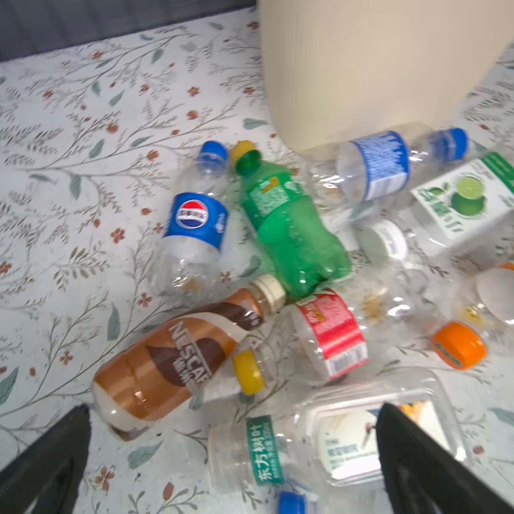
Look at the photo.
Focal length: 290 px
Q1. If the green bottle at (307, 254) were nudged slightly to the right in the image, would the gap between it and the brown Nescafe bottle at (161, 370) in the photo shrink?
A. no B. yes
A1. A

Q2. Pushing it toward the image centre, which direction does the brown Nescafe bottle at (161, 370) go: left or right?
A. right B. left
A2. A

